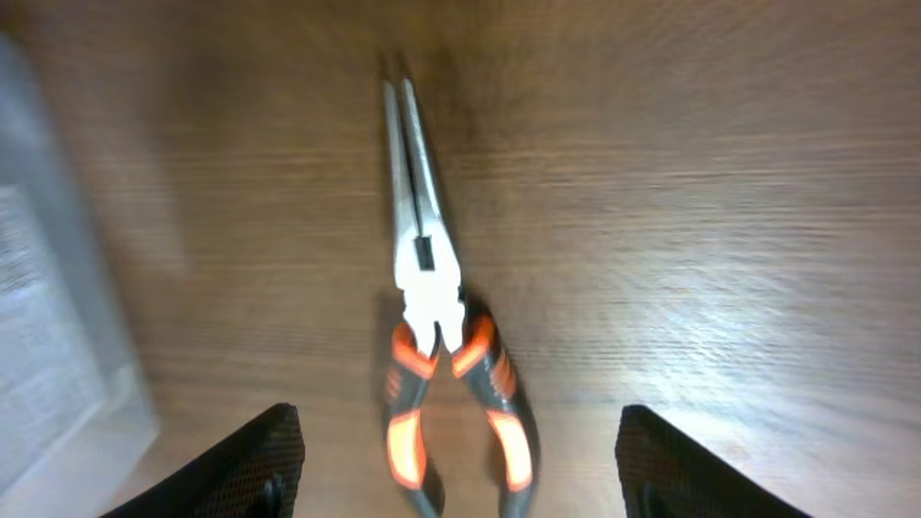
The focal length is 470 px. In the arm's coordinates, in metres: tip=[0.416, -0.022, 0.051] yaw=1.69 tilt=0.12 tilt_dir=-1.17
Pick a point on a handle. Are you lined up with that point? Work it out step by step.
Handle: pixel (484, 369)
Where the gripper would land: (478, 278)
Gap right in the picture ≈ 0.003 m
Gap up in the picture ≈ -0.025 m
Picture right, in the arm's axes = (cos(yaw), sin(yaw)) = (cos(1.69), sin(1.69)) = (-0.119, 0.993)
Picture up, in the arm's axes = (-sin(yaw), cos(yaw)) = (-0.993, -0.119)
Move = gap right * picture right + gap up * picture up = 0.003 * (-0.119, 0.993) + (-0.025) * (-0.993, -0.119) = (0.024, 0.006) m
New position = tip + move = (0.416, -0.022) + (0.024, 0.006) = (0.440, -0.016) m
Length of the move = sqrt(0.024^2 + 0.006^2) = 0.025 m
Lined up (within 0.02 m)? 0.025 >= 0.02, so no
